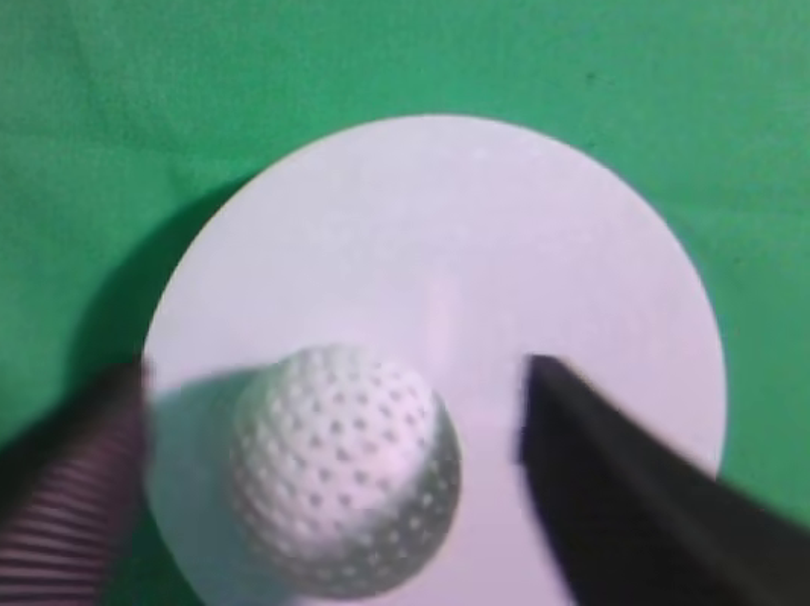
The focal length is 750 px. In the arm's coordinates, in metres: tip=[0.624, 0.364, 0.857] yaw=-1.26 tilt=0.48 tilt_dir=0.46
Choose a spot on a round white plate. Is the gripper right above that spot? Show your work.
Round white plate: at (479, 227)
Where the gripper would land: (353, 379)
Error right in the image ≈ 0.027 m
Error up in the image ≈ 0.034 m
Image right, in the arm's axes = (cos(yaw), sin(yaw)) = (cos(-1.26), sin(-1.26)) = (0.306, -0.952)
Image up, in the arm's axes = (-sin(yaw), cos(yaw)) = (0.952, 0.306)
Move = error right × image right + error up × image up = 0.027 × (0.306, -0.952) + 0.034 × (0.952, 0.306) = (0.041, -0.015) m
New position = tip + move = (0.624, 0.364) + (0.041, -0.015) = (0.665, 0.349) m
Length of the move = √(0.041² + (-0.015)²) = 0.044 m
Lined up (within 0.02 m)? 0.044 ≥ 0.02, so no
